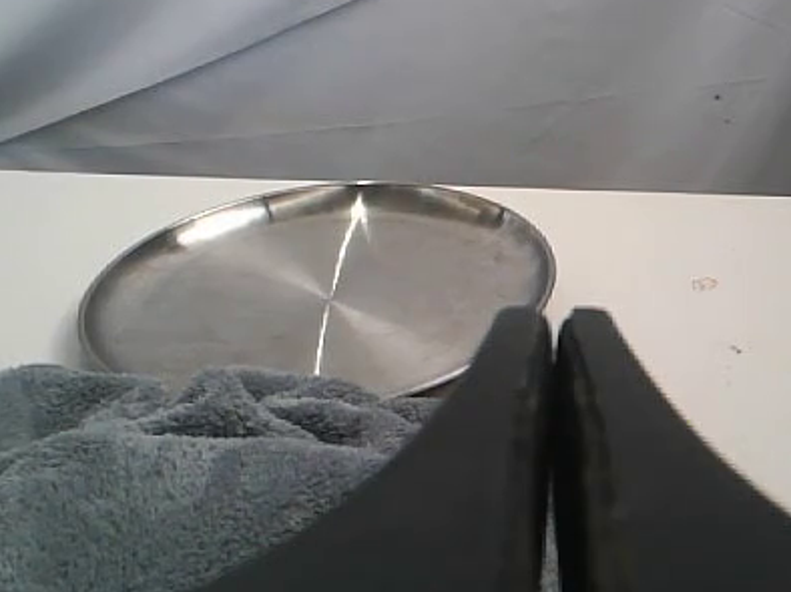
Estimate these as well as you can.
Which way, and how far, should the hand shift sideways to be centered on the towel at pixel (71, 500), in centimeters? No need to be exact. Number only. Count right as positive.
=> -14
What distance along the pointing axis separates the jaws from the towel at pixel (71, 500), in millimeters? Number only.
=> 143
